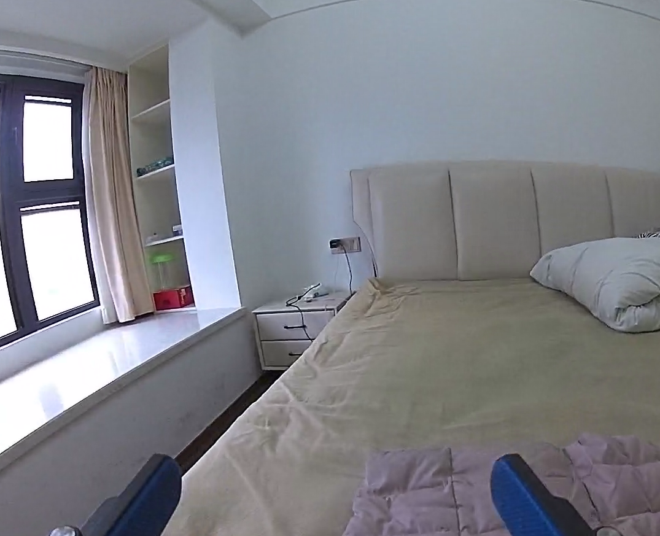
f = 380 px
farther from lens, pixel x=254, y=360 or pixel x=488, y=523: Pixel x=254, y=360
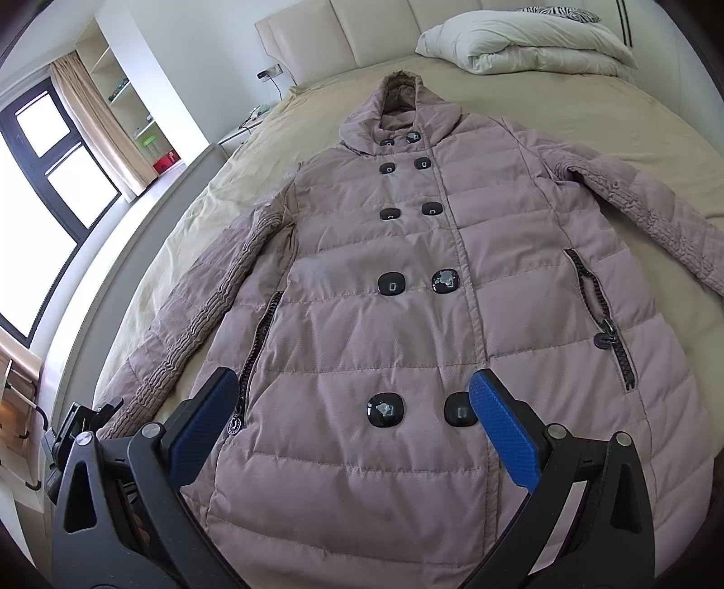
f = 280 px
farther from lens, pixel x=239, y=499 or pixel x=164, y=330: Pixel x=164, y=330
